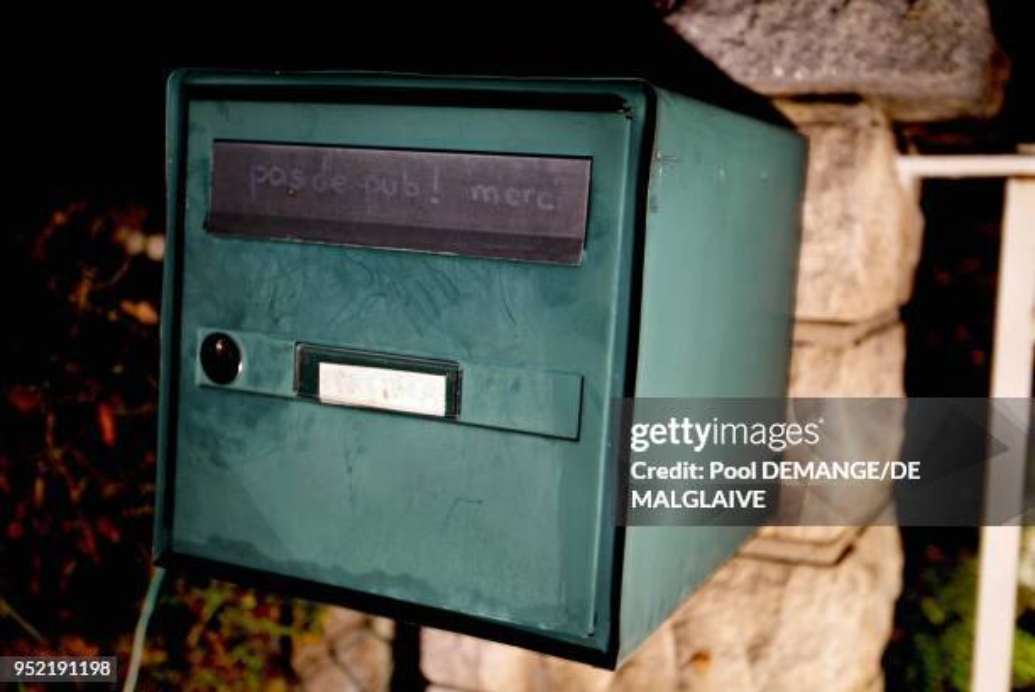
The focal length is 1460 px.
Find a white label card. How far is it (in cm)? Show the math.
Pixel: (383, 388)
Endpoints: (320, 381), (445, 396)
Apparent span = √((445 − 320)² + (396 − 381)²) = 126 px
True span ≈ 7.5 cm
Depth = focal length × true span / apparent span = 1460 × 7.5 / 126 = 86.9 cm
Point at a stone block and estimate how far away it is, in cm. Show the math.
Pixel: (853, 217)
Endpoints: (844, 105), (861, 320)
Apparent span = √((861 − 844)² + (320 − 105)²) = 216 px
True span ≈ 15.8 cm
Depth = focal length × true span / apparent span = 1460 × 15.8 / 216 = 106.8 cm
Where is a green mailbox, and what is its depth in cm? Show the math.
Pixel: (455, 335)
Endpoints: (161, 411), (795, 249)
Apparent span = √((795 − 161)² + (411 − 249)²) = 654 px
True span ≈ 39.1 cm
Depth = focal length × true span / apparent span = 1460 × 39.1 / 654 = 87.3 cm
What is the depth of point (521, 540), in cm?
85.7
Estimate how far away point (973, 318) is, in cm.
135.7
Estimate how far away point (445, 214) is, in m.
0.848
